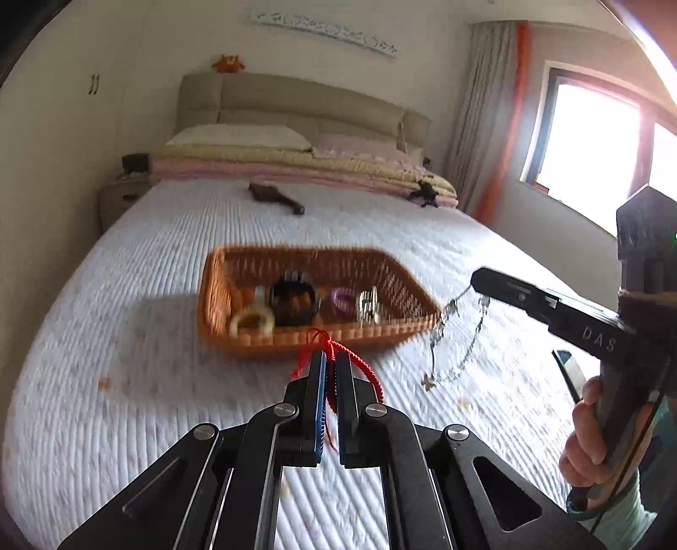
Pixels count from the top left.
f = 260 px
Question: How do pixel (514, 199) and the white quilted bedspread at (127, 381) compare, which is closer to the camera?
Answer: the white quilted bedspread at (127, 381)

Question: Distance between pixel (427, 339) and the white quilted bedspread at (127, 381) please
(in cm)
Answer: 39.9 cm

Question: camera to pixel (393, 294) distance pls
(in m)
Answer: 0.399 m

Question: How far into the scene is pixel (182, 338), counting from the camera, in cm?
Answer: 27.4 cm

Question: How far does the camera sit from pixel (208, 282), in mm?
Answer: 273 mm

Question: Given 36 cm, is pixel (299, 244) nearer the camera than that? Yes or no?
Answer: no

